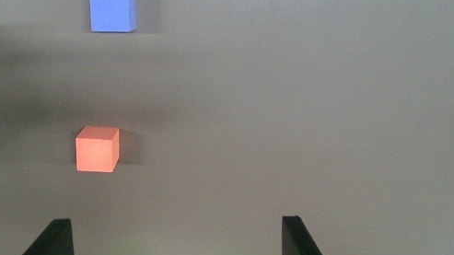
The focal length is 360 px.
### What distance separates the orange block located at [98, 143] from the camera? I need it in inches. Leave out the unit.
23.7

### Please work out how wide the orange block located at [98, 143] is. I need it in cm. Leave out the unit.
7.1

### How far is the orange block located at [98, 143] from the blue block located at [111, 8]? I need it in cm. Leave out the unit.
22.5

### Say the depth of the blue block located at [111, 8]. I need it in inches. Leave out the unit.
21.1

